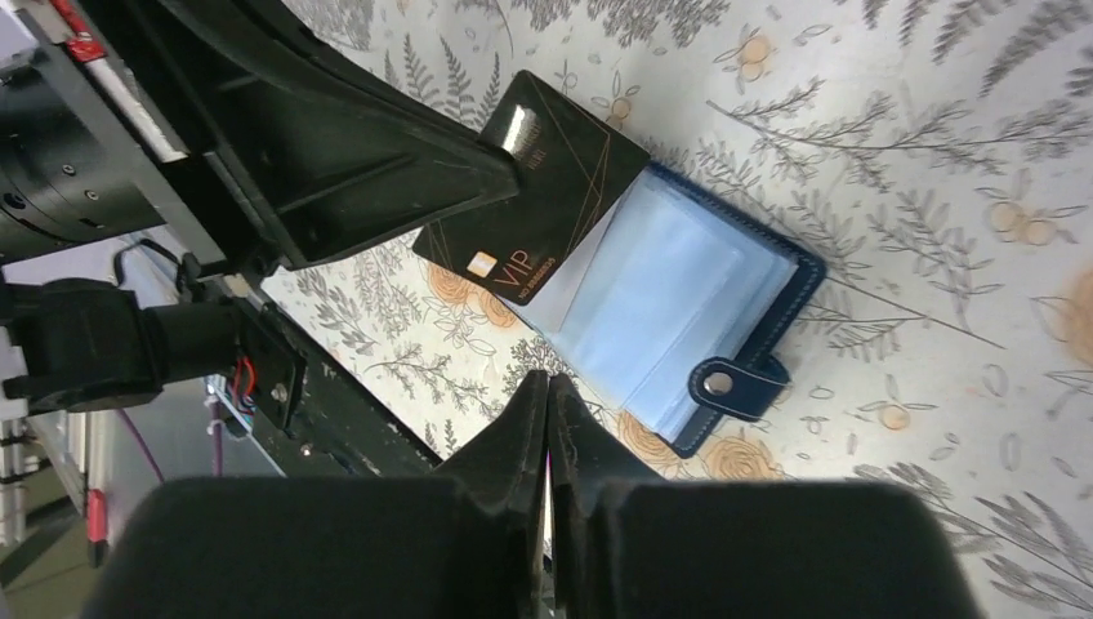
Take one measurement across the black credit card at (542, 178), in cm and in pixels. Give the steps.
Actual size ≈ 7.8 cm
Edges: (474, 281), (587, 112)
Size in pixels = √((587 - 474)² + (281 - 112)²) = 203 px
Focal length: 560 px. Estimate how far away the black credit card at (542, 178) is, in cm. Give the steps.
Depth = focal length · actual size / size in pixels = 560 · 7.8 / 203 = 21.5 cm
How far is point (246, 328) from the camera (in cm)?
45.1
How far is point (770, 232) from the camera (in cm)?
22.3
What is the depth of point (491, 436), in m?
0.098
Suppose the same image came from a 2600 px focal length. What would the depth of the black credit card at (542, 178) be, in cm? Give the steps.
Depth = focal length · actual size / size in pixels = 2600 · 7.8 / 203 = 99.9 cm
